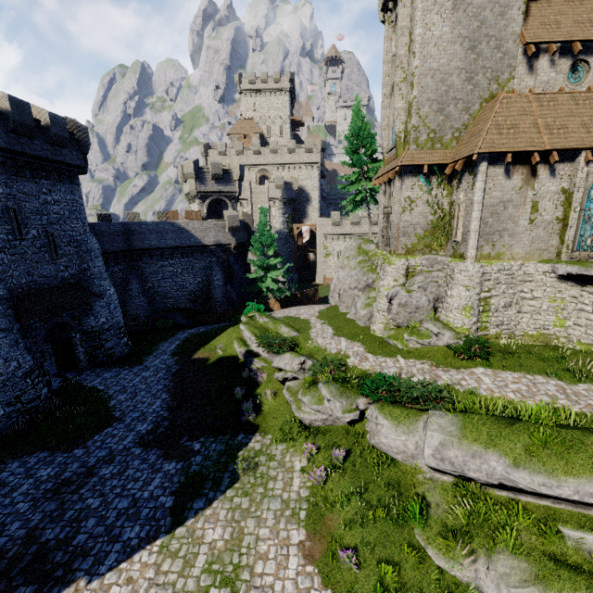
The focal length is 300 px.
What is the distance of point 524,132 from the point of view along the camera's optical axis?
1523 centimetres

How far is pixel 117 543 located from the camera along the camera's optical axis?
31.0ft

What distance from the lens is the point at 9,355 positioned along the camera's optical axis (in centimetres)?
1531

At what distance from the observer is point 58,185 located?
1980 cm

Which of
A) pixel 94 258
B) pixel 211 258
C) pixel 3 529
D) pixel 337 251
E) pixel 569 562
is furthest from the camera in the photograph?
pixel 337 251

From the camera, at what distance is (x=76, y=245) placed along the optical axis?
2123 cm

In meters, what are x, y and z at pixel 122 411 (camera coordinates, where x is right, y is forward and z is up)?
(-9.78, 16.69, -6.49)

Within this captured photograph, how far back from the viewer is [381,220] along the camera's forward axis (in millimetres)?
23609

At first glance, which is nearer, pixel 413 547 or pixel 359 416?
pixel 413 547

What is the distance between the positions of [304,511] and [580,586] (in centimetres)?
719

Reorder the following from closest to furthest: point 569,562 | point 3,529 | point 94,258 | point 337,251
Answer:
1. point 569,562
2. point 3,529
3. point 94,258
4. point 337,251

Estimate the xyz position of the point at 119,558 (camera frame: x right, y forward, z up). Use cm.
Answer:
(-540, 902, -797)

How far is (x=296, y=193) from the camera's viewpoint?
53.1 m

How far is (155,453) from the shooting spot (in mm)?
13406

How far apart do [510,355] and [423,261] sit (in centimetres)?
731

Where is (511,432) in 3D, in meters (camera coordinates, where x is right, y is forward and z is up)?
(6.41, 8.83, -4.04)

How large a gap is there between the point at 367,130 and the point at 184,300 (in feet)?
82.5

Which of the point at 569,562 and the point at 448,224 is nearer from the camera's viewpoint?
the point at 569,562

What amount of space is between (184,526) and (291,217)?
4733 cm

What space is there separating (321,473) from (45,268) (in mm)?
20232

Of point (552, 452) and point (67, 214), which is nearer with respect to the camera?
point (552, 452)

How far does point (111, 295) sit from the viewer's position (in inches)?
929

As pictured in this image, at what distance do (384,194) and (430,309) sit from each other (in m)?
10.1
